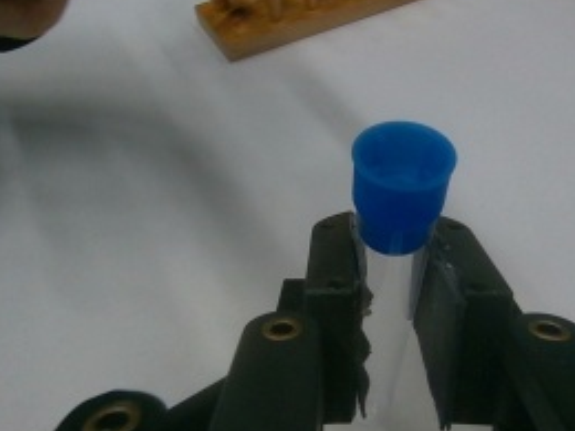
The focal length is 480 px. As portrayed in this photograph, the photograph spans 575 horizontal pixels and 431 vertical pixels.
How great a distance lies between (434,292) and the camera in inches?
3.19

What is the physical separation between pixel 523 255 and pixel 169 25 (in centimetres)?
32.8

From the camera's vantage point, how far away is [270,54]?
0.367m

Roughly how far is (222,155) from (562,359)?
259mm

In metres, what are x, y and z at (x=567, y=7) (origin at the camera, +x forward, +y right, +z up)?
(0.372, 0.228, 0.170)

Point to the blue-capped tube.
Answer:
(403, 202)

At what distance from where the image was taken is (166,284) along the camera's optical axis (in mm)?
245

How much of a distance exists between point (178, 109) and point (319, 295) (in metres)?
0.284

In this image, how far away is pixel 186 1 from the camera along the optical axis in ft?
1.420

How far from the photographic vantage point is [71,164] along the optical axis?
1.018 feet

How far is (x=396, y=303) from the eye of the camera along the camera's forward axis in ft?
0.282

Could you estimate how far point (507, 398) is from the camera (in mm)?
69

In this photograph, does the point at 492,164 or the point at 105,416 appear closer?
the point at 105,416

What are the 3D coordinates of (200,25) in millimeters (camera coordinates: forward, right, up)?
(403, -69, 154)

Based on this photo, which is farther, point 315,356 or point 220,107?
point 220,107

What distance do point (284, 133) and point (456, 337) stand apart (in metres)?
0.247

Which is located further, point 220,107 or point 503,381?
point 220,107

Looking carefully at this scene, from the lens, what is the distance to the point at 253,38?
1.181ft
